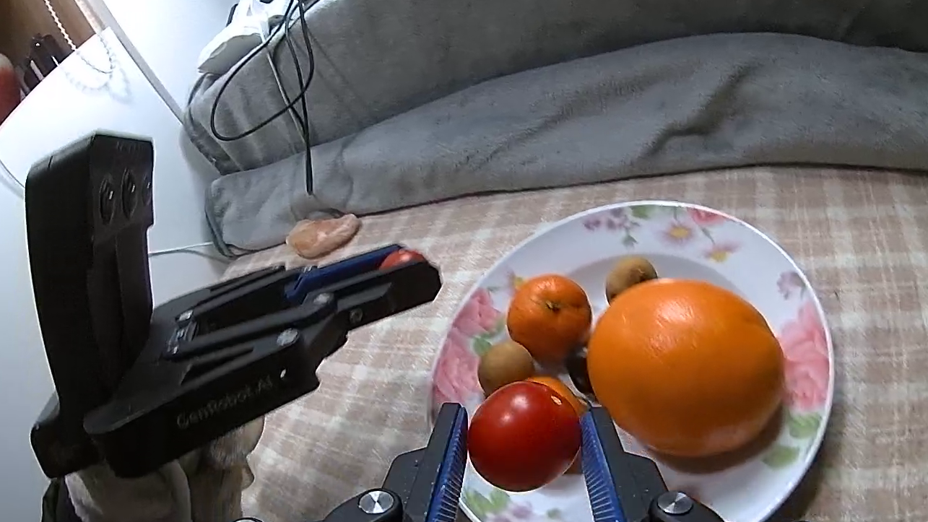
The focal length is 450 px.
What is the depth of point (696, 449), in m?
0.14
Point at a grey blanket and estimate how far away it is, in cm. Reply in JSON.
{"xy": [698, 102], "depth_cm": 24.4}
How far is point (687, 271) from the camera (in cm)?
20.7
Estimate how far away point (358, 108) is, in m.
0.38
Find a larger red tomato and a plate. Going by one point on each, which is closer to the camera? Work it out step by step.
Larger red tomato: pixel (522, 435), depth ≈ 11.3 cm
Plate: pixel (695, 242), depth ≈ 20.6 cm
Depths: 11.3 < 20.6
Closer to the camera: larger red tomato
